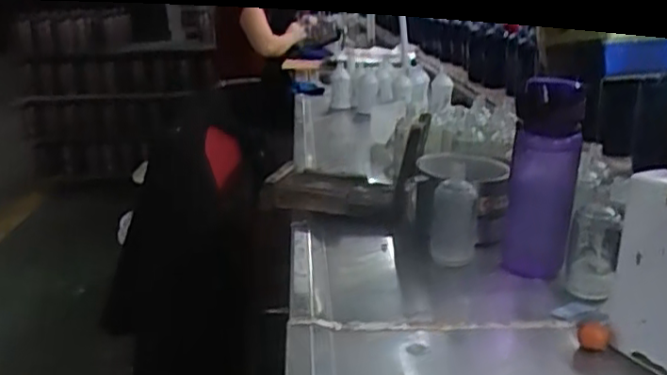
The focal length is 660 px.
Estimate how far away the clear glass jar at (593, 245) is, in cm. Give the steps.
Edges: (600, 204), (584, 300)
Actual size ≈ 11.1 cm
Size in pixels = √((600 - 584)² + (300 - 204)²) = 97 px
Depth = focal length × actual size / size in pixels = 660 × 11.1 / 97 = 75.5 cm
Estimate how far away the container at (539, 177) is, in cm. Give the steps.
Edges: (552, 77), (535, 278)
Actual size ≈ 23.8 cm
Size in pixels = √((552 - 535)² + (278 - 77)²) = 202 px
Depth = focal length × actual size / size in pixels = 660 × 23.8 / 202 = 77.8 cm
